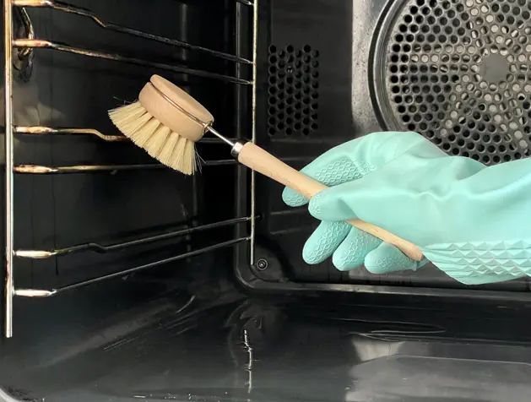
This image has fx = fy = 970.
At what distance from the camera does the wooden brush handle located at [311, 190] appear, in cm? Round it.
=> 62
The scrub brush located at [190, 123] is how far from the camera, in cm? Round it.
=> 65
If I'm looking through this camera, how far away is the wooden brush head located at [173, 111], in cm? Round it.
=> 64
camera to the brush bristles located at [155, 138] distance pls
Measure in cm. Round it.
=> 64
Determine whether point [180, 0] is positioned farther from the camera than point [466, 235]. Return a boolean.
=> True
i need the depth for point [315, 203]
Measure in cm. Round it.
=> 60
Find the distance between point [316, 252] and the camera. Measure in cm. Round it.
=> 65
